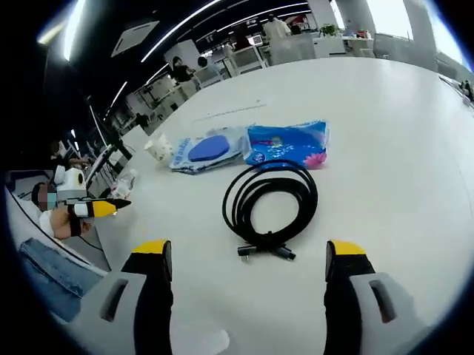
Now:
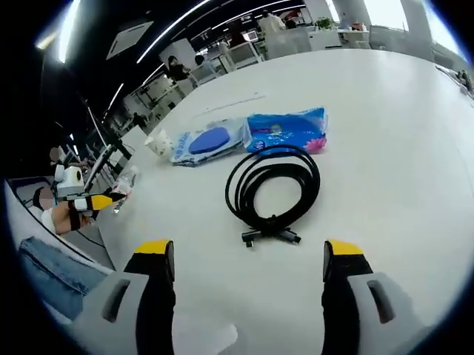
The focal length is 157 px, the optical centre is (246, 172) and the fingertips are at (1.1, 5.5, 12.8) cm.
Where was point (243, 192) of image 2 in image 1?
[240, 206]
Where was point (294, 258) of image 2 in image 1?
[288, 273]
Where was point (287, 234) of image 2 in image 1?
[282, 251]
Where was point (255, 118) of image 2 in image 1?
[255, 130]
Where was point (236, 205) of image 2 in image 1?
[233, 219]
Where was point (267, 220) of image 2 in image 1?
[263, 235]
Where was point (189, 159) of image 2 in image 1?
[188, 166]
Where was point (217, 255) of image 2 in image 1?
[213, 266]
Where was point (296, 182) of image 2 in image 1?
[294, 197]
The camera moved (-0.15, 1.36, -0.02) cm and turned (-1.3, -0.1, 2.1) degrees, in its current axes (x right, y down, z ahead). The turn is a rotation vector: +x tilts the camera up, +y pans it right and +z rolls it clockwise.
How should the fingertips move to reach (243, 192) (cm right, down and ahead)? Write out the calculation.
In image 1: (240, 206)
Lens distortion: small
Without the rotation = (240, 206) rotated by (1.3, 0.1, -2.1) degrees = (241, 202)
Disparity in y = 202 - 192 = 10 px
Pixels from centre = 202 - 172 = 30 px
Depth = (focal length * move down - pixels from centre * move ahead) / disparity = (157 * 1.36 - 30 * (-0.02)) / 10 = (213.52 - (-0.6)) / 10 = 214.12 / 10 = 21.4 cm
Right of the camera = (x - centre x) * depth / focal length = (243 - 246) * 21.4 / 157 = -0.4 cm
Down from the camera = (y - centre y) * depth / focal length = (192 - 172) * 21.4 / 157 = 2.7 cm
From the fingertips = (right, down, depth) - fingertips = (-0.4, 2.7, 21.4) - (1.1, 5.5, 12.8) = (-1.5, -2.8, 8.6) cm
Between the fingers? no
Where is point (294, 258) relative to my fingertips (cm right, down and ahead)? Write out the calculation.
In image 1: (288, 273)
Lens distortion: too large to triangulate
Depth by eye: about 13.6 cm
Right of the camera: about 4.9 cm
Down from the camera: about 8.8 cm
From the fingertips = (right, down, depth) - fingertips = (4.9, 8.8, 13.6) - (1.1, 5.5, 12.8) = (3.8, 3.3, 0.8) cm
Between the fingers? no
